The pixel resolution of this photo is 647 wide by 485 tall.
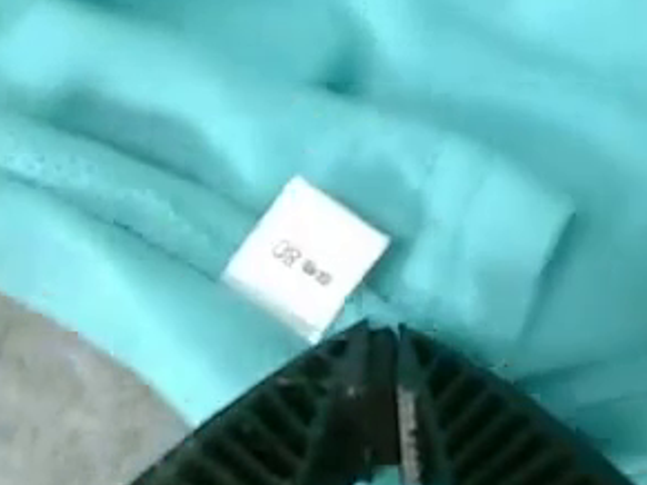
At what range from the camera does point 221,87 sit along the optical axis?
15.3 cm

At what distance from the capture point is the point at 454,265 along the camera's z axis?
153 mm

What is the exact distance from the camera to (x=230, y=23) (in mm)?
154

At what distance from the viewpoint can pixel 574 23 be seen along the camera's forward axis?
5.56 inches

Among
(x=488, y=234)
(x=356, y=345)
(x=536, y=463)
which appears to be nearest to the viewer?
(x=536, y=463)

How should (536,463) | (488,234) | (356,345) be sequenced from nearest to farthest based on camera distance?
(536,463) < (356,345) < (488,234)

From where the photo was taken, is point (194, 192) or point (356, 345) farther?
point (194, 192)

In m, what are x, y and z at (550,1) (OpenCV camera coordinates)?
(0.032, -0.034, 0.141)

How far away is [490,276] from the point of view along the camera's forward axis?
152mm

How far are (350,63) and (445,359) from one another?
0.167ft

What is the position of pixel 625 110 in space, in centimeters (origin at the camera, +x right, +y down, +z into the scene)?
(4.4, -1.9, 14.3)

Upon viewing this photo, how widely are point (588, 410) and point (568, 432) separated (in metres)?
0.053

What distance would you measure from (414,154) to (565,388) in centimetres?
4.5

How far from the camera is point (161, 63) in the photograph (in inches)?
6.07

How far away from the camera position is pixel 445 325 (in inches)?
6.11

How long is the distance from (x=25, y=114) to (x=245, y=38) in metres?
0.036

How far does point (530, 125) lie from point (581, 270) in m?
0.024

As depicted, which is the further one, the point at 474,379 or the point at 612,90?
the point at 612,90

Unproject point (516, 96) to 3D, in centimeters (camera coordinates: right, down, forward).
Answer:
(2.8, -2.2, 14.7)

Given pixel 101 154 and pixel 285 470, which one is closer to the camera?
pixel 285 470

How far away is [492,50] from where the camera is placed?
14.6cm

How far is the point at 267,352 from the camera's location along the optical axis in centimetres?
15.9
